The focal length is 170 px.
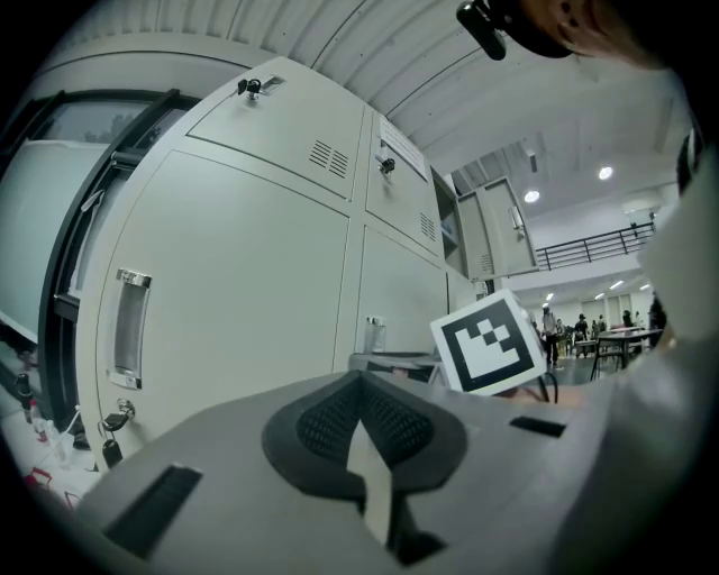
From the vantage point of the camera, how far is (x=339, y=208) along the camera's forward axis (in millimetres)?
243

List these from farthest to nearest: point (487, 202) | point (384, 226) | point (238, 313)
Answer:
1. point (487, 202)
2. point (384, 226)
3. point (238, 313)

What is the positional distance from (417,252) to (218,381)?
0.389 metres

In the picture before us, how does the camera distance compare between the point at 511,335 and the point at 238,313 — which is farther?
the point at 238,313

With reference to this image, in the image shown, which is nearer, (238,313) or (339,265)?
(238,313)

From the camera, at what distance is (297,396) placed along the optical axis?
71mm

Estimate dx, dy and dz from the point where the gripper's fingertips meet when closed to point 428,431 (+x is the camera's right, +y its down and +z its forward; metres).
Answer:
(0.020, 0.004, -0.056)

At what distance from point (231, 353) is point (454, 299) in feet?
1.623

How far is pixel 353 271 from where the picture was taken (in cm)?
24.1

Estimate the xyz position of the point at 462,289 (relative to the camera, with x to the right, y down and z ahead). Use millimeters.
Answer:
(331, 3, 495)

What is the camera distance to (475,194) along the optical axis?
2.023 feet

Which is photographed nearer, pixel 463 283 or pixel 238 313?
pixel 238 313

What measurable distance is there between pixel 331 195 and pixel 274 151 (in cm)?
10.7

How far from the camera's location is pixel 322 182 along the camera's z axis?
9.07 inches

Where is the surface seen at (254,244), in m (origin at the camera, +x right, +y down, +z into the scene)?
(-0.112, -0.048, 0.164)

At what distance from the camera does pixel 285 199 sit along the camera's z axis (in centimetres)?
19.2

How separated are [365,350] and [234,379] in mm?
166

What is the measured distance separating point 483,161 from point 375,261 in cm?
520.4

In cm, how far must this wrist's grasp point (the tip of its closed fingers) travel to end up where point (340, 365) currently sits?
11.1

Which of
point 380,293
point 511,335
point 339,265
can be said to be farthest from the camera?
point 380,293

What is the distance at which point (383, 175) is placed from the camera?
0.330 metres

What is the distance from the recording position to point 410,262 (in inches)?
13.13

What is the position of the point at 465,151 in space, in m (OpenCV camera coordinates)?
(0.914, -1.173, 1.073)

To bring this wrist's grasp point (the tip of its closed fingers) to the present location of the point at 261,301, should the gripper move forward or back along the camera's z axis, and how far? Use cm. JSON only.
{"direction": "forward", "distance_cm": 5.2}

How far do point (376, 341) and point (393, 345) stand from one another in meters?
0.039

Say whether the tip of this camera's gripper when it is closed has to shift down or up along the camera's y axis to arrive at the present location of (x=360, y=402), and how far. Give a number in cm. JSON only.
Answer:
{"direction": "down", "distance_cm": 2.2}

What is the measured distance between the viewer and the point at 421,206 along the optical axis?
41.4 centimetres
